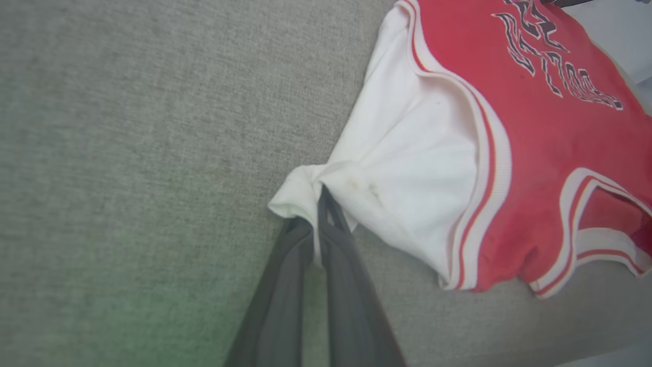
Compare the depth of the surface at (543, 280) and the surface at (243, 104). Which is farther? The surface at (543, 280).
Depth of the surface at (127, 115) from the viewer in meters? 0.083m.
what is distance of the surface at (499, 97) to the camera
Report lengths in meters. 0.152m.
